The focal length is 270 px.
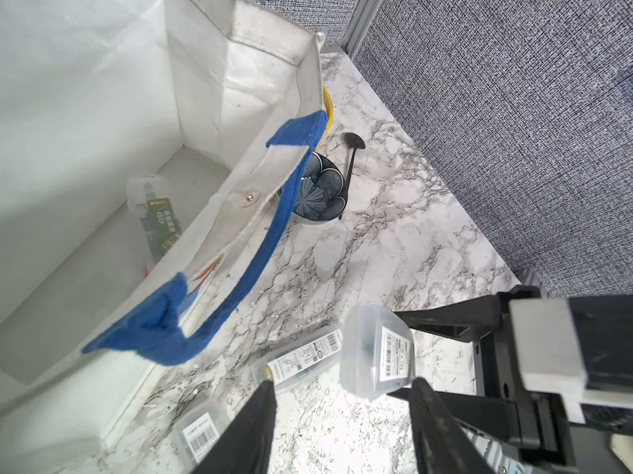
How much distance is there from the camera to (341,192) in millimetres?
412

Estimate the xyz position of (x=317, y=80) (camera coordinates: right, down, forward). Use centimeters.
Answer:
(0.2, -11.7, 21.5)

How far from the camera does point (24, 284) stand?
0.26m

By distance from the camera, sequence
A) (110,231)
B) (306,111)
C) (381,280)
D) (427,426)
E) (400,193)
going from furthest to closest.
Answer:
(400,193) → (381,280) → (110,231) → (306,111) → (427,426)

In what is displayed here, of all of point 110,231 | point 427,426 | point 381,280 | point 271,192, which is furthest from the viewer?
point 381,280

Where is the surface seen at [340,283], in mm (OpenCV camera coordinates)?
(38, 67, 405)

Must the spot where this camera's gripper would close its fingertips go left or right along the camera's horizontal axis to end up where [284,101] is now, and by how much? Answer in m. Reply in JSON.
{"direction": "left", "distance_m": 0.037}

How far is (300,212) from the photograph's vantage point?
0.40 m

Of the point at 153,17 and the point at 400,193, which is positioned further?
the point at 400,193

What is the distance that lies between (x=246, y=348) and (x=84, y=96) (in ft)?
0.89

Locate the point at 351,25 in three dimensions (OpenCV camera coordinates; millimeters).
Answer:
(91, -498, 670)

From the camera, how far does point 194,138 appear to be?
0.35 m

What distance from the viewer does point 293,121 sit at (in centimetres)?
21.0

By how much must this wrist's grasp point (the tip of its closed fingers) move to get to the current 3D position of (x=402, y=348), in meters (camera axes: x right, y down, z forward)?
(0.042, 0.009, 0.056)

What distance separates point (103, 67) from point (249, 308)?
25.4cm

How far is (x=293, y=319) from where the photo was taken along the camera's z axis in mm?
356

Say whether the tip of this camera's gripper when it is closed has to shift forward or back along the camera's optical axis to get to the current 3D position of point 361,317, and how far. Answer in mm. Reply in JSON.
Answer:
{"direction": "forward", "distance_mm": 42}

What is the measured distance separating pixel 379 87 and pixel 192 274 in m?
0.75

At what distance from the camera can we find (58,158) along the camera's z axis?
0.843 ft

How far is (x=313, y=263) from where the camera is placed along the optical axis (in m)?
0.40

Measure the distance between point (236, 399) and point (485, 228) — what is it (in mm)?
690

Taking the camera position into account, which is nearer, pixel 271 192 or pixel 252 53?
pixel 271 192

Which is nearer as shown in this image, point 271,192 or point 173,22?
point 271,192

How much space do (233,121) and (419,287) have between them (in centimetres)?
38.5

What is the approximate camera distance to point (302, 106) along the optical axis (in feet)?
0.73

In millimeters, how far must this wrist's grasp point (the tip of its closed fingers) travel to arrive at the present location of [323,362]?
259

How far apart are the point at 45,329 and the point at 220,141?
0.768 feet
